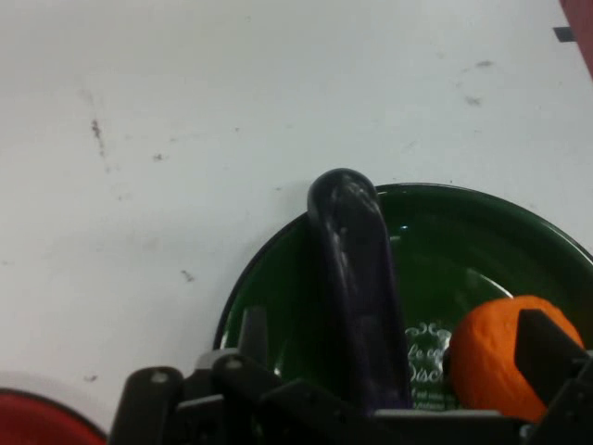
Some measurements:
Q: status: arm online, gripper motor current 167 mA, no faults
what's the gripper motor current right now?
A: 167 mA
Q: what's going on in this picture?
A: a dark gripper is over a green dish holding a long dark purple eggplant-like object and a round orange one, on a scuffed white surface with part of something red at the lower left.
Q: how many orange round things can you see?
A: just one
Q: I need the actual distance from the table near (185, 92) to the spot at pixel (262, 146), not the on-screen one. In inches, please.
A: 3.3 inches.
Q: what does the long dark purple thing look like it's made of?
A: shiny plastic, by the look of it
